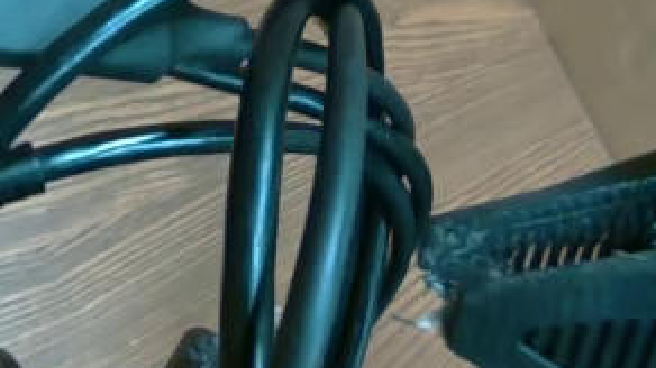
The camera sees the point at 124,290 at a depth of 0.411m.
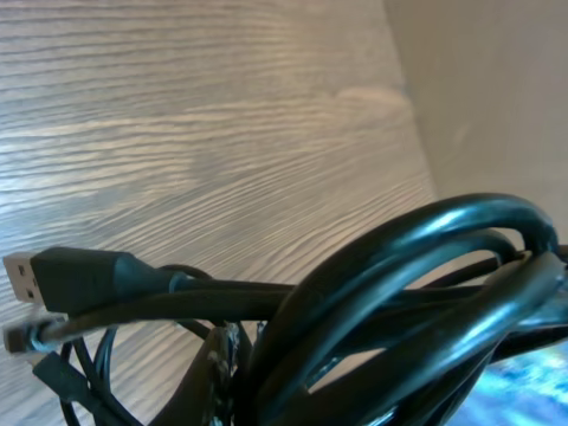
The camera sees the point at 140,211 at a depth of 0.307m.
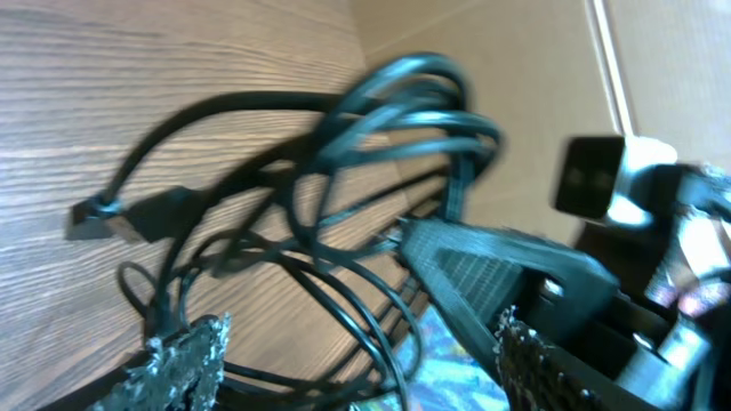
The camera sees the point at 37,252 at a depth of 0.280m.
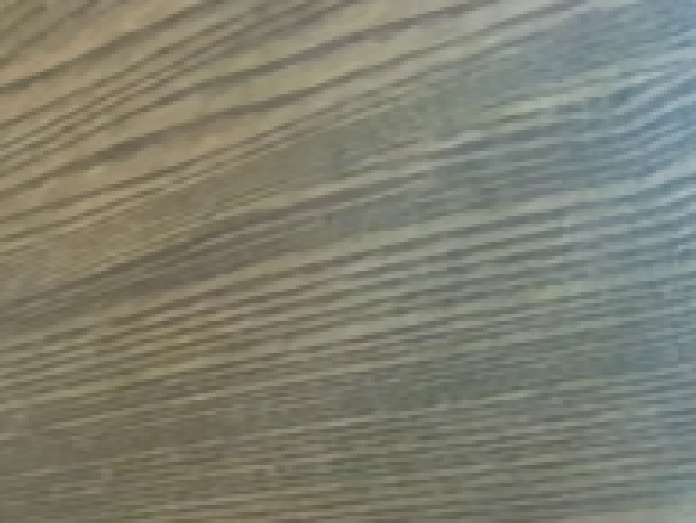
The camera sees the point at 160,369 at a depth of 0.337m.
